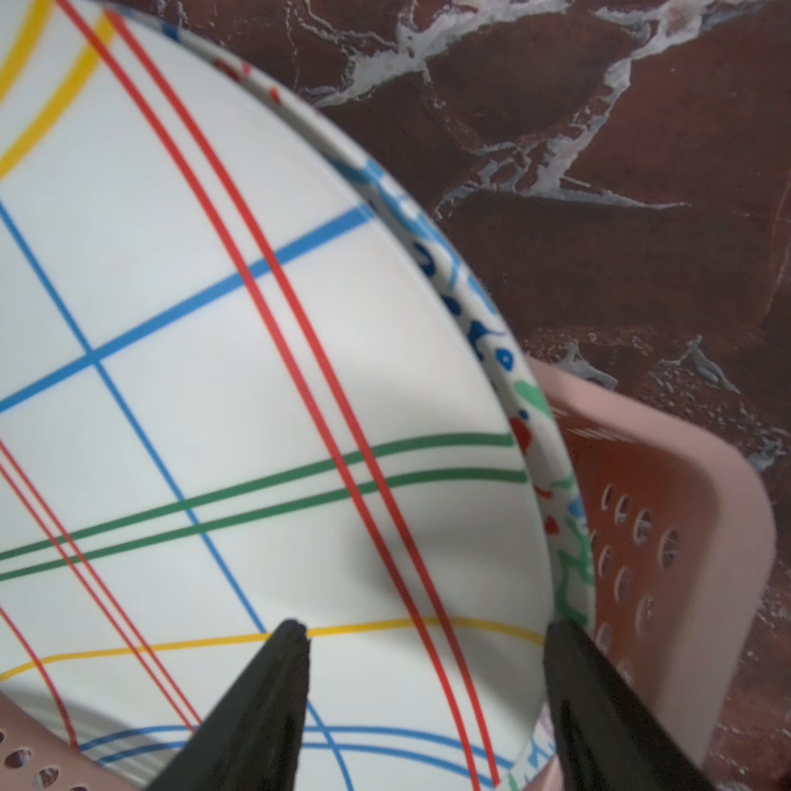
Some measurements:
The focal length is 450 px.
1. Q: lateral offset of the plate at pixel (157, 430) from the end effector's fingertips. Measure in millimetres.
67 to the left
2. Is moving up or moving down in the wrist cam view what aims the gripper at the plate at pixel (157, 430)?
up
3. Can you tell how far the plate at pixel (157, 430) is from the camera? Measure in millimetres.
110
